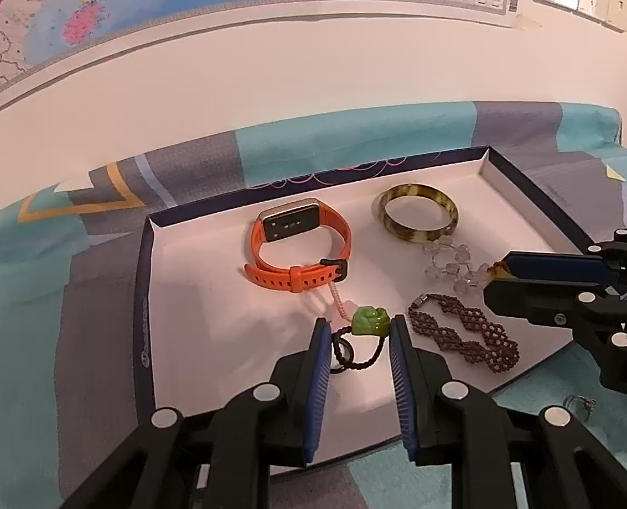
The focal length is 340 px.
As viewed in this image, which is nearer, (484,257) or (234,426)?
(234,426)

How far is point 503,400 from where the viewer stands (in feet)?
0.494

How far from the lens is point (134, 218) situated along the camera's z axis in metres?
0.277

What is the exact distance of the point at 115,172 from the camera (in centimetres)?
25.8

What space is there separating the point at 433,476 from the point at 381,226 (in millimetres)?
172

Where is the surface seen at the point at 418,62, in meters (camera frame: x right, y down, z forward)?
(0.099, -0.189, 0.285)

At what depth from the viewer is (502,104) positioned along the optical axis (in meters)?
0.329

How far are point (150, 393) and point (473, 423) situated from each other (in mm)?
147

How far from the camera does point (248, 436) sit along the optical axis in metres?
0.066

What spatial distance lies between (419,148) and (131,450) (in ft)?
1.123

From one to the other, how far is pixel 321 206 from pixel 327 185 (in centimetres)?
3.0

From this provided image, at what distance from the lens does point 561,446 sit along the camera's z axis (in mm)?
49

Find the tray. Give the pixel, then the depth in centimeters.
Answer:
(145, 304), 18.4 centimeters

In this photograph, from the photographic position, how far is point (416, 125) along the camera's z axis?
31.1 cm

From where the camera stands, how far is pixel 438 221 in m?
0.246

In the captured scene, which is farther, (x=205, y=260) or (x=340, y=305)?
(x=205, y=260)

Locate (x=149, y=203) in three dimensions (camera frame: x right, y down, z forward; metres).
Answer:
(-0.153, -0.045, 0.285)

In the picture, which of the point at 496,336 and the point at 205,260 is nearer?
the point at 496,336
